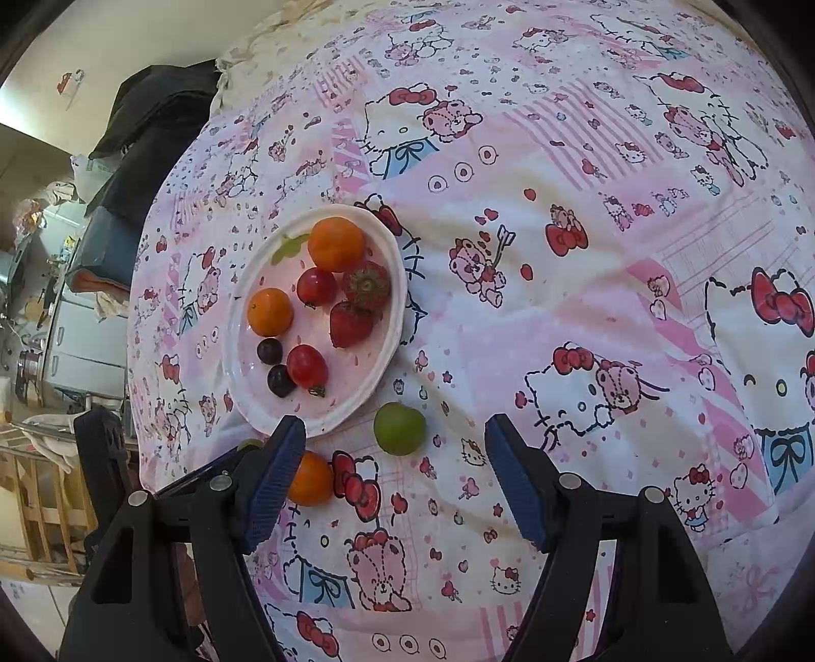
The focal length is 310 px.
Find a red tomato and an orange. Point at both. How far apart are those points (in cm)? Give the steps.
Red tomato: pixel (306, 366), depth ≈ 22.9 cm
Orange: pixel (335, 240), depth ≈ 21.8 cm
Offset in the image plane ≈ 9.5 cm
Depth offset = 22.9 - 21.8 = 1.1 cm
Total distance = sqrt(offset in the image plane^2 + depth offset^2) = sqrt(9.5^2 + 1.1^2) = 9.6 cm
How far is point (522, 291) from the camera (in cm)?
17.9
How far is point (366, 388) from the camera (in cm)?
19.7
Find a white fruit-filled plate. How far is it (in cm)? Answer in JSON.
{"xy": [357, 368], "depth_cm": 22.8}
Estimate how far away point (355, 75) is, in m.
0.31
